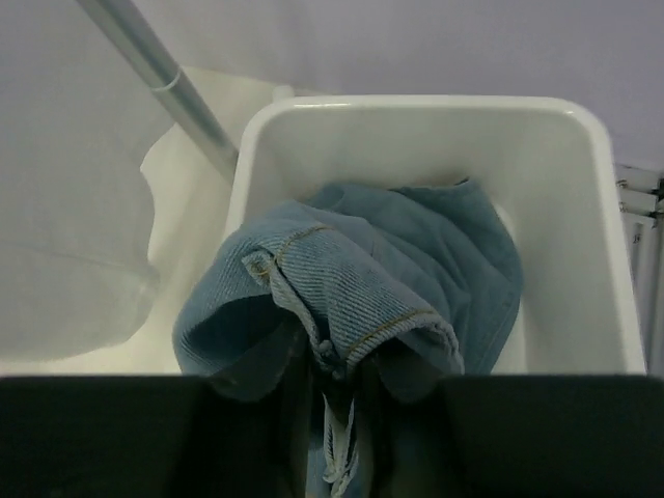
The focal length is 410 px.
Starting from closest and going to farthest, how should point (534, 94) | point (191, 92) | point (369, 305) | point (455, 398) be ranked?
1. point (455, 398)
2. point (369, 305)
3. point (191, 92)
4. point (534, 94)

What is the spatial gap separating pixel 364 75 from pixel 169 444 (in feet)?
1.70

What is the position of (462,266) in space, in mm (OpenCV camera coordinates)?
(111, 11, 359)

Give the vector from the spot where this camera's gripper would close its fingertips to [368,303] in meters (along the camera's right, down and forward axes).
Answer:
(0.010, -0.007, -0.047)

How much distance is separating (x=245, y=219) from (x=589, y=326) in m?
0.27

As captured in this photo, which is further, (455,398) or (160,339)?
(160,339)

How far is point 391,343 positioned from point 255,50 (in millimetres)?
511

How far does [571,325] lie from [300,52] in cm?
41.4

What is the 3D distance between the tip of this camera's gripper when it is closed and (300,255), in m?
0.04

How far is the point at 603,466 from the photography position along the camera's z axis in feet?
0.10

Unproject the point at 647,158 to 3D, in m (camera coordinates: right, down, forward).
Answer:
(0.348, -0.106, 0.448)

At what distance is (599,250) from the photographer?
29.4cm

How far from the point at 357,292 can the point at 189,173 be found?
46.2 cm

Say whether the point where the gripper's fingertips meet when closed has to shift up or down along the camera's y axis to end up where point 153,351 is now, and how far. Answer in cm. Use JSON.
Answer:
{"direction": "down", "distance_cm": 8.8}

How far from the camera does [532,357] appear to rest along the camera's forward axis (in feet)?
1.25

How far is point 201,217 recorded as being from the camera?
1.609ft

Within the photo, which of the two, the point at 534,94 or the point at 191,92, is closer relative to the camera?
the point at 191,92

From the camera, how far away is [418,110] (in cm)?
32.7

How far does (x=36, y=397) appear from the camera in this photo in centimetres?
3.3

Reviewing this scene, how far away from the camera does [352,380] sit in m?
0.10

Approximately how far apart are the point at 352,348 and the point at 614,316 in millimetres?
252

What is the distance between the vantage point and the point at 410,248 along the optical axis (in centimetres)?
35.8

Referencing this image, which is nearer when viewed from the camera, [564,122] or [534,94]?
[564,122]

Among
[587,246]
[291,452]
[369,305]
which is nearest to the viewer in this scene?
[291,452]

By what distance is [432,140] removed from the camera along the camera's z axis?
363 mm

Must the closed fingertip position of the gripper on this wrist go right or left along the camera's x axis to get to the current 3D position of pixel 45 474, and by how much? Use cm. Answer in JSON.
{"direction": "left", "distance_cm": 1.9}

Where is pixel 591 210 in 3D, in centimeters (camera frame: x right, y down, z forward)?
(19.4, -3.3, 30.5)
